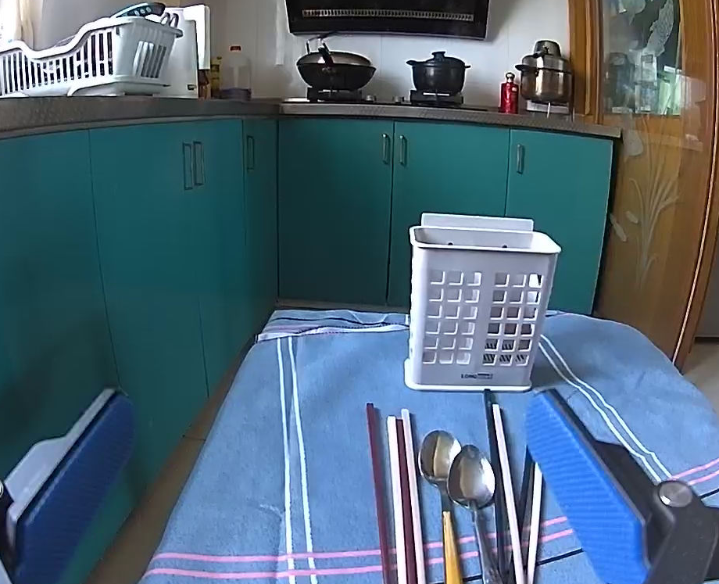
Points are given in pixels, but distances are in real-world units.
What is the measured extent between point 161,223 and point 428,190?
3.507ft

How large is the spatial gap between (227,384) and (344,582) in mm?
1134

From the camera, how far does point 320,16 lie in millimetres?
1893

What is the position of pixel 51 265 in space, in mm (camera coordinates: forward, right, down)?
(559, -419, -29)

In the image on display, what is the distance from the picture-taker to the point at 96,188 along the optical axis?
0.652 meters

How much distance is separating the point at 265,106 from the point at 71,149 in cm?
100.0

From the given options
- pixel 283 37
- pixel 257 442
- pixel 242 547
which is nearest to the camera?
pixel 242 547

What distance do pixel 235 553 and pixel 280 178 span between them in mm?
1575

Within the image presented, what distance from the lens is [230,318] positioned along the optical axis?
1.340 meters

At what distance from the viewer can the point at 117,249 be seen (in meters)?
0.735

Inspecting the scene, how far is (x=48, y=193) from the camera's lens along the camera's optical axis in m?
0.538

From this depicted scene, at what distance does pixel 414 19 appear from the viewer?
1.872m

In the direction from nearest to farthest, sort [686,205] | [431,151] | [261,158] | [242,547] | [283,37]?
[242,547], [686,205], [261,158], [431,151], [283,37]

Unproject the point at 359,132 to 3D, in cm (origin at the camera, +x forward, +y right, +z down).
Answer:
(165.3, 0.2, -56.8)

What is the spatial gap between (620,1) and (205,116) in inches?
64.33

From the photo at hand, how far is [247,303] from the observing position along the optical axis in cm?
149.5

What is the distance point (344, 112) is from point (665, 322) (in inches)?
50.75

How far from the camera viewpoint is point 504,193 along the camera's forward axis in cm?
168.7

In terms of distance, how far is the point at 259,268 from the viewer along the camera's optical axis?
62.82 inches

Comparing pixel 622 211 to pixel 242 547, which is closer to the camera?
pixel 242 547

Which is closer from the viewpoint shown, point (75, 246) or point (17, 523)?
point (17, 523)

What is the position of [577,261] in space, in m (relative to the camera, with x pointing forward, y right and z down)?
(1.757, 0.862, -0.107)
